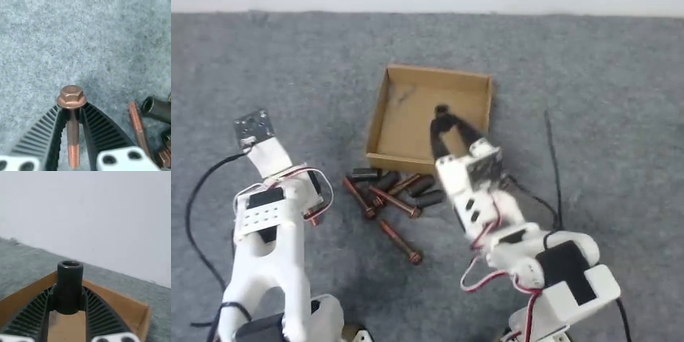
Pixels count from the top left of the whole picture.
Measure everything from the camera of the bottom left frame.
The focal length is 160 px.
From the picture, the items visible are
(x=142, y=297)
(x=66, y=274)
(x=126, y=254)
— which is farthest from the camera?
(x=126, y=254)

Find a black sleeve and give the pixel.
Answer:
(69, 285)

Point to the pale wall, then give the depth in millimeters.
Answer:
(103, 213), 396 millimeters

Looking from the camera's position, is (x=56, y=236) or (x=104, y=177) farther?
(x=56, y=236)

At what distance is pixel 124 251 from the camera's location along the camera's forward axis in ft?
1.34

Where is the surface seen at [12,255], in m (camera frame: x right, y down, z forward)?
(-0.198, -0.002, 0.431)

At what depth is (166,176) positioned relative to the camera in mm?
329

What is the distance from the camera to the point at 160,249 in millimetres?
378

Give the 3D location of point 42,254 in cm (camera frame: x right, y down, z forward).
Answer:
(-12.7, -0.5, 46.5)

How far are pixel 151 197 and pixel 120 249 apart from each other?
13.4cm

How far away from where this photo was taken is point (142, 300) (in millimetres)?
330

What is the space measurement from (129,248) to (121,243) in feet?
0.07

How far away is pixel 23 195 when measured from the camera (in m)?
0.46

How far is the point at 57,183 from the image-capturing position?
410mm

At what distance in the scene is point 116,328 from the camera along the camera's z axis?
8.0 cm

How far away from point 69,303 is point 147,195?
0.33 meters

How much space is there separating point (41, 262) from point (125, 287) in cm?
22.1

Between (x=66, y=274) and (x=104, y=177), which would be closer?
(x=66, y=274)

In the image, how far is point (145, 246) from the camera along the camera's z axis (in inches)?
15.26
